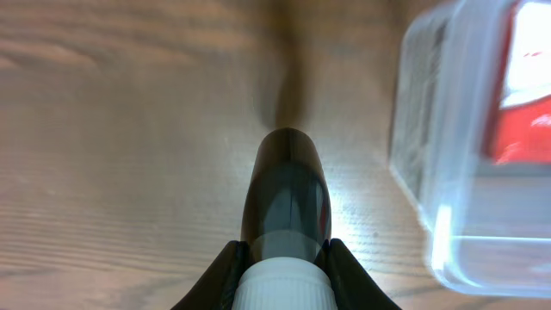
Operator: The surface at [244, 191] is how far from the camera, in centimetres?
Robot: 21.8
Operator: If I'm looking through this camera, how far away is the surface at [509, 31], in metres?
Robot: 0.145
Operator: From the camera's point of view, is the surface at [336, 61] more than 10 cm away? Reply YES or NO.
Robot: YES.
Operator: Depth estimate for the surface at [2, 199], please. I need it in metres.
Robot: 0.237
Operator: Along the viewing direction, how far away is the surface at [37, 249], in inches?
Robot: 9.9
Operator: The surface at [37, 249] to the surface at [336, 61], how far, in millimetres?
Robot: 304
